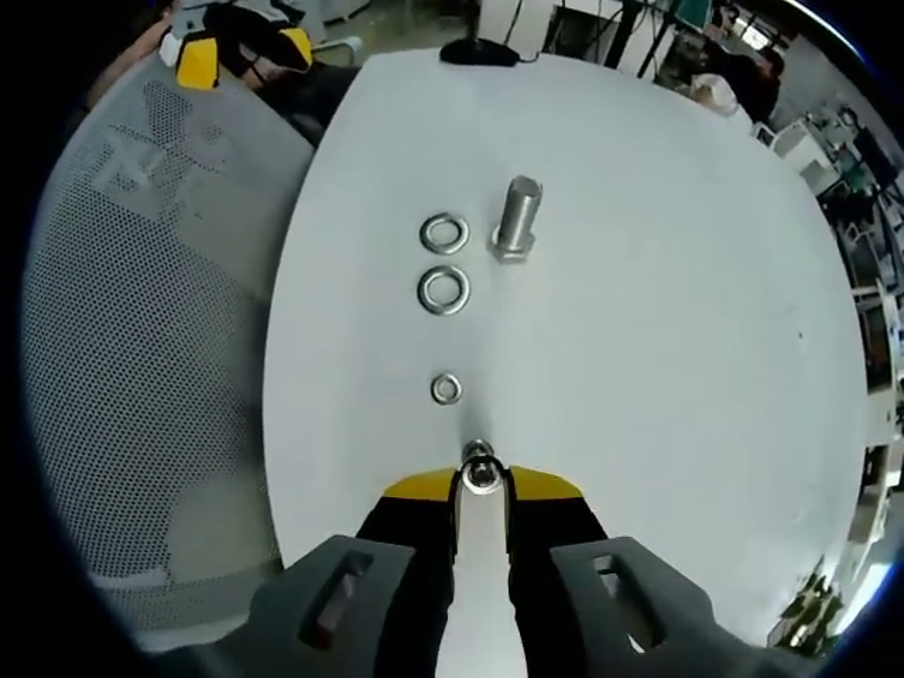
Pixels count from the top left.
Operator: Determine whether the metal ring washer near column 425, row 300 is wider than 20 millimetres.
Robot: yes
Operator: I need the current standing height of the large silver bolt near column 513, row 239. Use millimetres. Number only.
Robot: 67
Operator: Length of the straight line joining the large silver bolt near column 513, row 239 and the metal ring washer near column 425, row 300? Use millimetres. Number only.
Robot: 70
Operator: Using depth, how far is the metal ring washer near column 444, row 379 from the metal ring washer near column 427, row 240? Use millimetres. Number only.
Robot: 100
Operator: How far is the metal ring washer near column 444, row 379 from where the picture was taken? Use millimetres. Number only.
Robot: 186
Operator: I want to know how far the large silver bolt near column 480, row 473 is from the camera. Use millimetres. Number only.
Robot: 122
